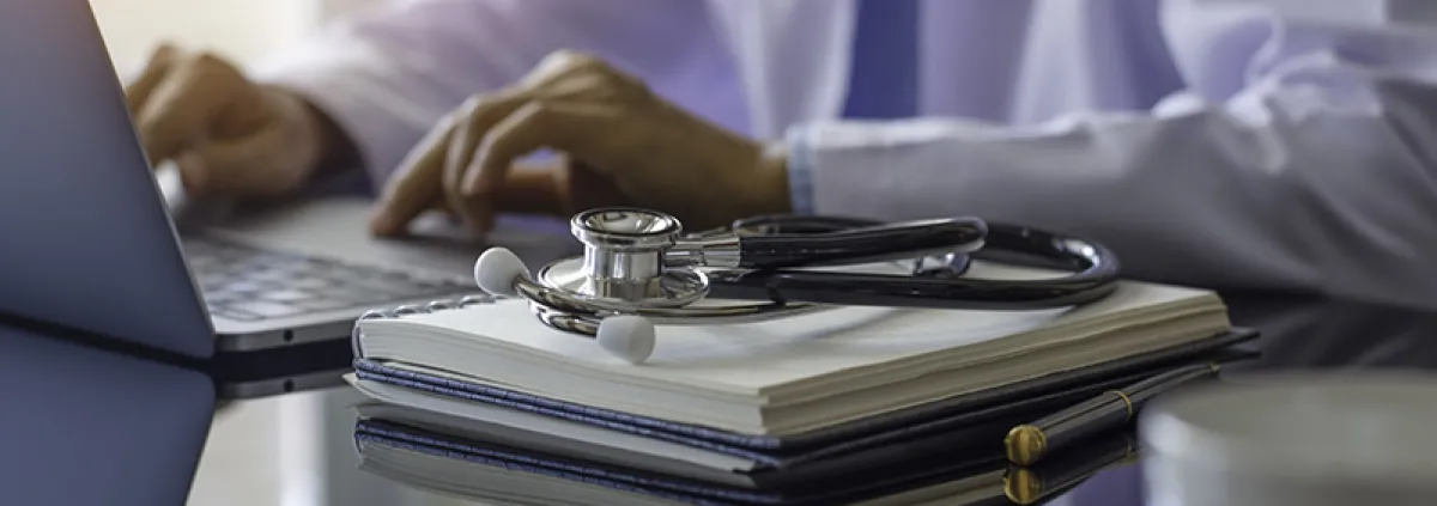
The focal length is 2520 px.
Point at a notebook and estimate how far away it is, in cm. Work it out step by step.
Pixel: (763, 451)
Edge pixels: (361, 408), (1244, 358)
Apparent size = √((1244 − 361)² + (408 − 358)²) = 884 px
Physical size ≈ 22.9 cm
Depth = focal length × physical size ÷ apparent size = 2520 × 22.9 ÷ 884 = 65.3 cm
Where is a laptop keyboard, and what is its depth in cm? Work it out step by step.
Pixel: (296, 280)
Edge pixels: (195, 275), (472, 290)
Apparent size = √((472 − 195)² + (290 − 275)²) = 277 px
Physical size ≈ 10.1 cm
Depth = focal length × physical size ÷ apparent size = 2520 × 10.1 ÷ 277 = 91.9 cm
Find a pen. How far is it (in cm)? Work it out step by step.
Pixel: (1095, 414)
Edge pixels: (1006, 451), (1216, 365)
Apparent size = √((1216 − 1006)² + (451 − 365)²) = 227 px
Physical size ≈ 6.0 cm
Depth = focal length × physical size ÷ apparent size = 2520 × 6.0 ÷ 227 = 66.6 cm
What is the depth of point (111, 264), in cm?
79.0
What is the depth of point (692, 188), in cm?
111.6
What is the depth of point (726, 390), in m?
0.610
